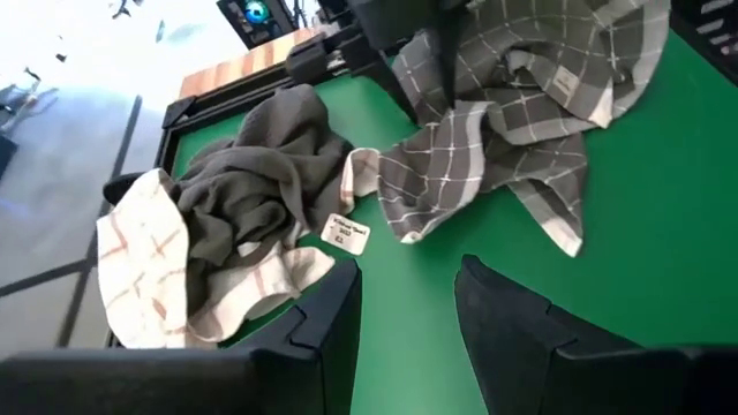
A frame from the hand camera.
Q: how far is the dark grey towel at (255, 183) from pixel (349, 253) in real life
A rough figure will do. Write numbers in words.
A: Thirteen centimetres.
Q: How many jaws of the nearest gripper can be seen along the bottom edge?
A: Two jaws
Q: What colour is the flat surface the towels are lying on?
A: The surface is green.
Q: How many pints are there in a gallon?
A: Eight pints
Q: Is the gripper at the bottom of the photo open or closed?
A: It's open
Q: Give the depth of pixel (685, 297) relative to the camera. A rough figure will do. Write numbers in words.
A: Thirty centimetres.
